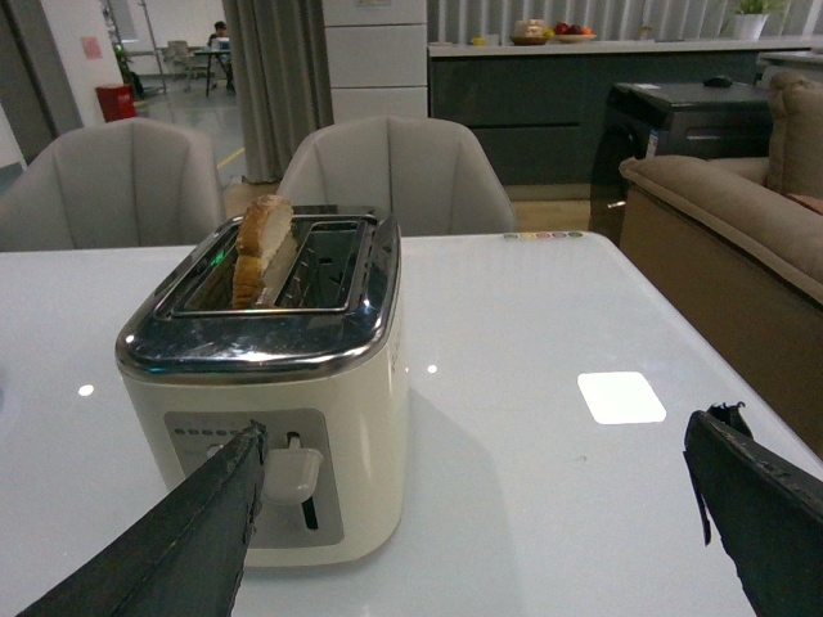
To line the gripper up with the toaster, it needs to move 6 cm left.
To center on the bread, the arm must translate left.
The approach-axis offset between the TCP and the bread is 24 cm.
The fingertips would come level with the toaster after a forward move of 13 cm.
